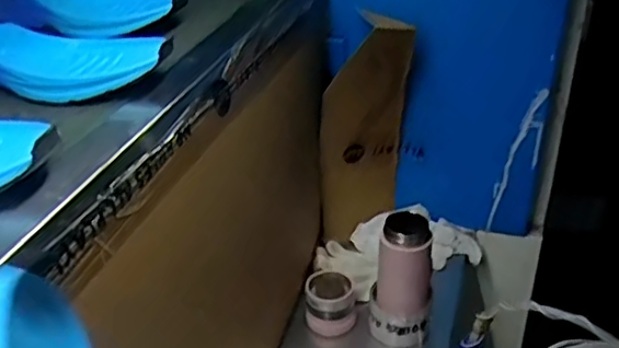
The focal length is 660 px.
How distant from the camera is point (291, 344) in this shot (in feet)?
2.897

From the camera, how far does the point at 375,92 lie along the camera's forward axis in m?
0.899

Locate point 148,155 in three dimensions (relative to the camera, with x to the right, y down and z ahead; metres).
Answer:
(-0.123, -0.014, 0.506)

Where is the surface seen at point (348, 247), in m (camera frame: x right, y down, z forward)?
(0.063, 0.119, 1.052)

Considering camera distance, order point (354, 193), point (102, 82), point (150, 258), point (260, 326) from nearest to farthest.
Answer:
1. point (102, 82)
2. point (150, 258)
3. point (260, 326)
4. point (354, 193)

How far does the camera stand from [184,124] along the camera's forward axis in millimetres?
558

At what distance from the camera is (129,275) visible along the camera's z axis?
731 mm

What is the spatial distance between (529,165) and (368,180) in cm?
23.8

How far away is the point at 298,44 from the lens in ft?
2.711

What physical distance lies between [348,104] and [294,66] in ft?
0.361

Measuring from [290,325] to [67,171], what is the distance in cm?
51.1

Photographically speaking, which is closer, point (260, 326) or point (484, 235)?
point (260, 326)

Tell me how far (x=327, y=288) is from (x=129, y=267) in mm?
270

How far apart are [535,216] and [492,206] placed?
67 mm

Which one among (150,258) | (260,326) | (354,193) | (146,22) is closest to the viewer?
(146,22)

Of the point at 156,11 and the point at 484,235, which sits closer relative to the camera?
the point at 156,11

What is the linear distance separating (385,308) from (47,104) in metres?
0.485

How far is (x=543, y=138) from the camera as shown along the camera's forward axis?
3.135 ft

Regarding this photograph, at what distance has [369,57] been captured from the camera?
0.839 metres

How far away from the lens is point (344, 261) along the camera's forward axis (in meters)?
1.008

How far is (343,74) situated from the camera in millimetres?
863

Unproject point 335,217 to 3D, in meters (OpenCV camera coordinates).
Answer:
(0.041, 0.068, 1.025)
